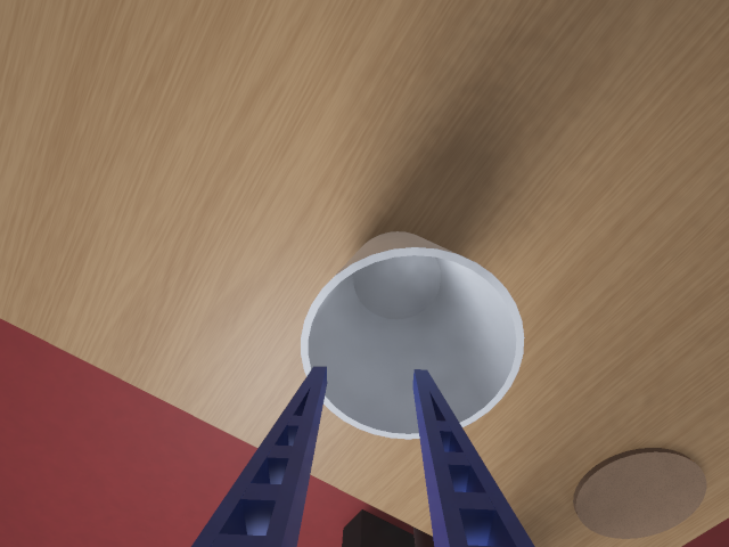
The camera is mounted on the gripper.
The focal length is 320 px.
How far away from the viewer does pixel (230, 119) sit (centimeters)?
18 centimeters
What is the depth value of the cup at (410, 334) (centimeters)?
20 centimeters
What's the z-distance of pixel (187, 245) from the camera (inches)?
8 inches
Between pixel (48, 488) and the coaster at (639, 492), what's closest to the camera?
The coaster at (639, 492)
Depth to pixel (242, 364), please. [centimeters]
24 centimeters
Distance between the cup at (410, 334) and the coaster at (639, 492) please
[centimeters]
25 centimeters
